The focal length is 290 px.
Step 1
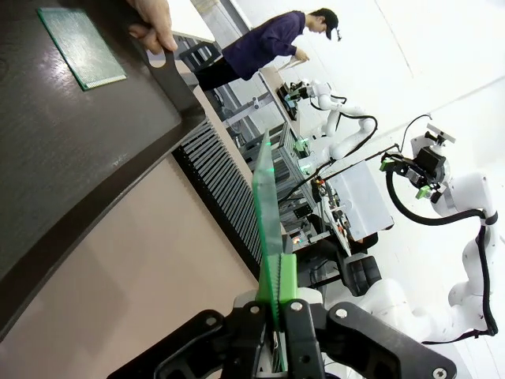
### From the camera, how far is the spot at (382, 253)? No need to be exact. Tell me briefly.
It's about 12 ft away.

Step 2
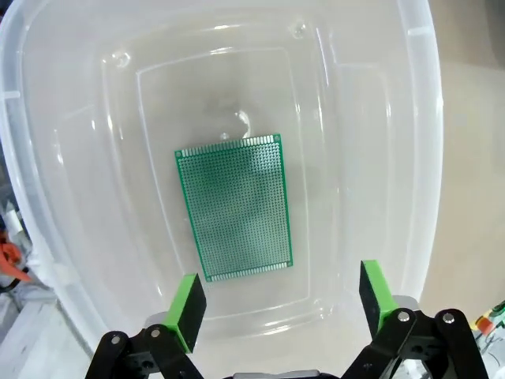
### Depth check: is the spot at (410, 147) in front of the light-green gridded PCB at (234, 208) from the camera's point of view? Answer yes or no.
yes

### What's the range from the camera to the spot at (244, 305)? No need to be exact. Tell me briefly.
Its depth is about 1 ft.

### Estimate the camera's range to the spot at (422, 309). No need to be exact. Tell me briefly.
The camera is 1 ft from the spot at (422, 309).

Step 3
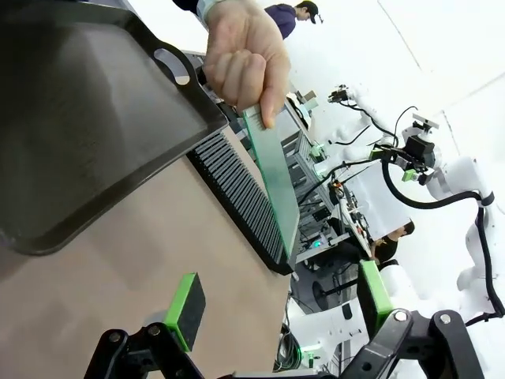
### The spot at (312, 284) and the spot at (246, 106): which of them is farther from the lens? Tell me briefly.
I'd go with the spot at (312, 284).

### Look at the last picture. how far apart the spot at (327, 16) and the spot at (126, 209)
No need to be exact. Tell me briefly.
Best guess: 13 ft.

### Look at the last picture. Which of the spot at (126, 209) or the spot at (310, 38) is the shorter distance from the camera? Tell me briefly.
It's the spot at (126, 209).

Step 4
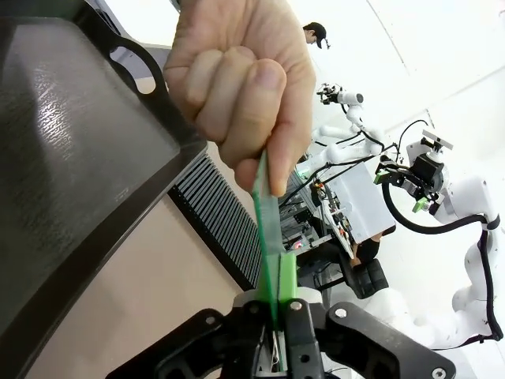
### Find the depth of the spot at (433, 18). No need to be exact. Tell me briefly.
10 ft, roughly.

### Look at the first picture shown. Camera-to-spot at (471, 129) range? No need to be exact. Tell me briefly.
That's 12 ft.

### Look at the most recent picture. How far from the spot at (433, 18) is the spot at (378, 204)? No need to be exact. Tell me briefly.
The distance is about 10 ft.

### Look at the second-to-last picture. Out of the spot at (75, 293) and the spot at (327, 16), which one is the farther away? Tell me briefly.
It would be the spot at (327, 16).

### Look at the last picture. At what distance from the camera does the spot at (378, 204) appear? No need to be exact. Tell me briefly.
Estimated at 7 ft.

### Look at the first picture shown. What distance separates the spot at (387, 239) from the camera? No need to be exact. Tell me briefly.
Approximately 12 ft.

